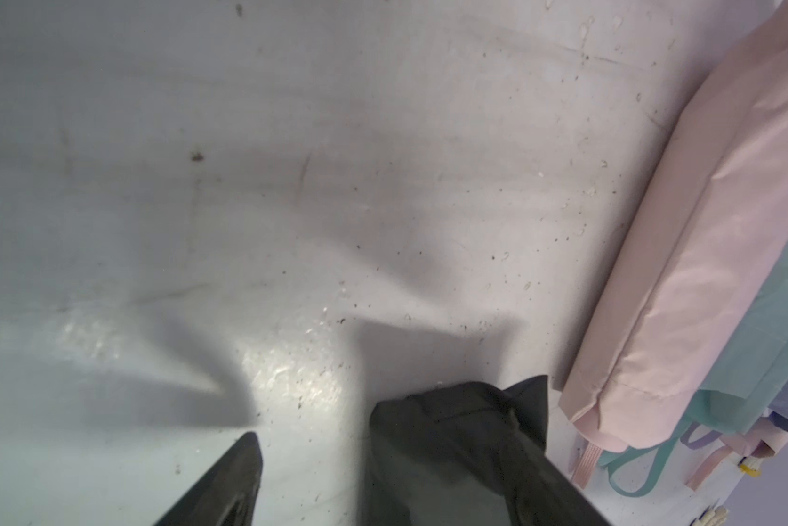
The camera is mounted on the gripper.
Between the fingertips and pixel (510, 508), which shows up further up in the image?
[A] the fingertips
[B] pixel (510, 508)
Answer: A
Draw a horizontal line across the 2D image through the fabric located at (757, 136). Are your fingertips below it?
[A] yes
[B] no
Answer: A
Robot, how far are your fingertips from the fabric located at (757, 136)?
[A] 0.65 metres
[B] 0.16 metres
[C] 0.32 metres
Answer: B
